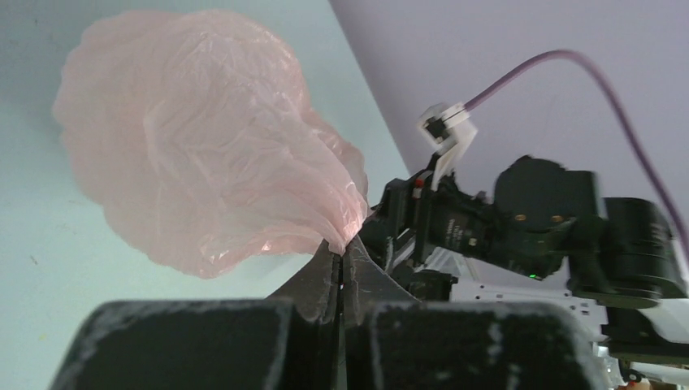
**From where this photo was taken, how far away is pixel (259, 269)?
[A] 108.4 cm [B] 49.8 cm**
B

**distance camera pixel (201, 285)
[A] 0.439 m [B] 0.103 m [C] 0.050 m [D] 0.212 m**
A

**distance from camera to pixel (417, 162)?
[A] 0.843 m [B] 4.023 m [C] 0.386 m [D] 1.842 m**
A

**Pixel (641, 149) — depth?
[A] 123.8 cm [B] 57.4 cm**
B

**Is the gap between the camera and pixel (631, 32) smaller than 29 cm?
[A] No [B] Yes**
A

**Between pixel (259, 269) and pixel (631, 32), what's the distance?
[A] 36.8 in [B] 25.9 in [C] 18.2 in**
B

